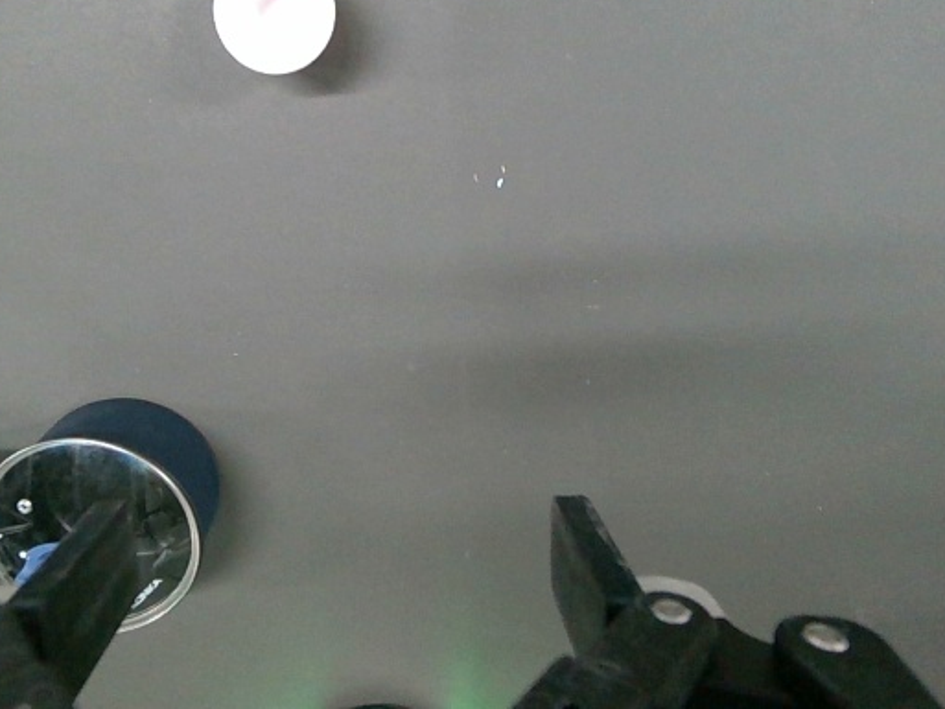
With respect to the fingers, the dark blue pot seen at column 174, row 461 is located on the left.
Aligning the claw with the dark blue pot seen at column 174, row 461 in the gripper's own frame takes 160 mm left and 118 mm down.
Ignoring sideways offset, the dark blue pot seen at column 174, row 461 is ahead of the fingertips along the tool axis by 384 mm.
